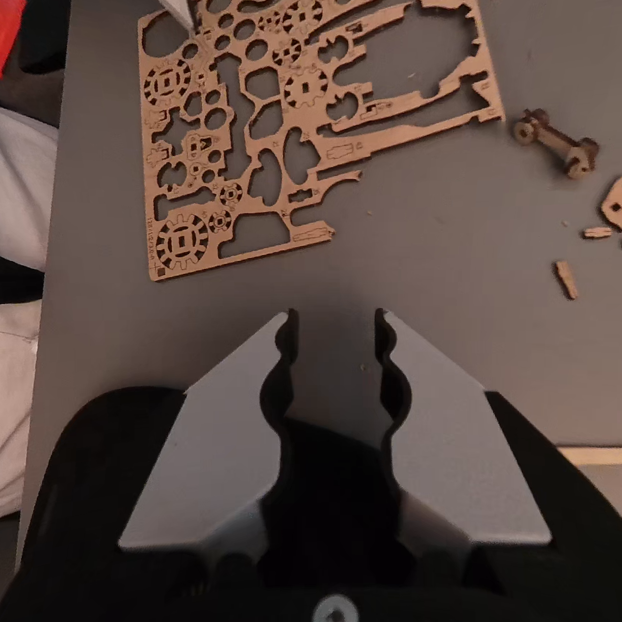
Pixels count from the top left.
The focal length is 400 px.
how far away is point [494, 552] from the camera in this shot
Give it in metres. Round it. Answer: About 0.06 metres.
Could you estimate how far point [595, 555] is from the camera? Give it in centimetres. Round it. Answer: 5 centimetres, roughly.
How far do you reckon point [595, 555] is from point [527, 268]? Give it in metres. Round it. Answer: Somewhere around 0.13 metres.
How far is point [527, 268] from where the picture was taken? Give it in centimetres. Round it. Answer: I'd estimate 16 centimetres.
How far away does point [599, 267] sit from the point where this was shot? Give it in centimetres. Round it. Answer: It's roughly 15 centimetres from the lens.
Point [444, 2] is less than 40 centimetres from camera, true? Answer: yep
